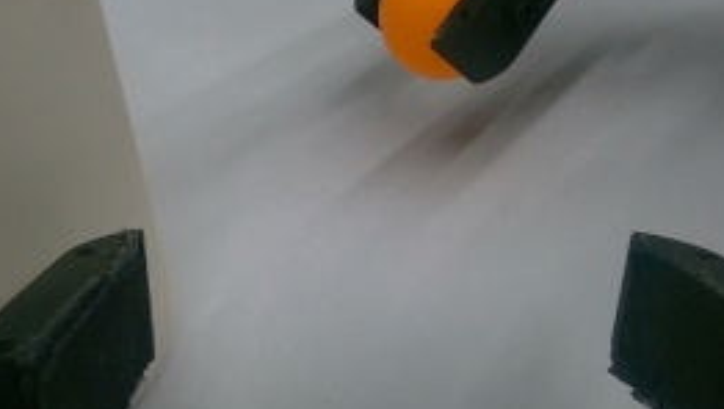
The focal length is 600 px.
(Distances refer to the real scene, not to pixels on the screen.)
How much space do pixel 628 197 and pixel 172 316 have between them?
0.152m

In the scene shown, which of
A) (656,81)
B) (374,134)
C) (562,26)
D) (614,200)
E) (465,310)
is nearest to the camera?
(465,310)

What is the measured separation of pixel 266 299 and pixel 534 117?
13.7 cm

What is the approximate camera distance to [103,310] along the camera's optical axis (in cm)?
7.2

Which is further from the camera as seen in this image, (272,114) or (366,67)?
(366,67)

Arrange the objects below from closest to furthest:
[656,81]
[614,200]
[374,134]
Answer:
[614,200] < [374,134] < [656,81]

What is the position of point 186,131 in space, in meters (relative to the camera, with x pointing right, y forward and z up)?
(-0.071, 0.240, 0.029)

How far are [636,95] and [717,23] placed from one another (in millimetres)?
94

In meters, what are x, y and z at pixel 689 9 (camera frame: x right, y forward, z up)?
(0.172, 0.327, 0.102)

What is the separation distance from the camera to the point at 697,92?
10.23 inches

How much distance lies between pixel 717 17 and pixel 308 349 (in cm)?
28.6

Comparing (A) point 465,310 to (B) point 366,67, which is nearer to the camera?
(A) point 465,310

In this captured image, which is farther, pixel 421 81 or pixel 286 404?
pixel 421 81

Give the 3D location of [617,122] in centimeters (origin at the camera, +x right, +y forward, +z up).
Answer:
(10.0, 24.2, 3.2)

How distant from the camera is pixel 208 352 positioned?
15.6 centimetres

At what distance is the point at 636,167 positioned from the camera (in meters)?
0.219

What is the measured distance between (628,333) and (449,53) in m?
0.106

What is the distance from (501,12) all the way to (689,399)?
0.394ft

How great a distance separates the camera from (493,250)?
18.7 centimetres

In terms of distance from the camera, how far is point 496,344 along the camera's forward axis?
0.159m

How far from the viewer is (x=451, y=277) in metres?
0.177

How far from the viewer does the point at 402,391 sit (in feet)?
0.484

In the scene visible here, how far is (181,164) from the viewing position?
0.222 metres
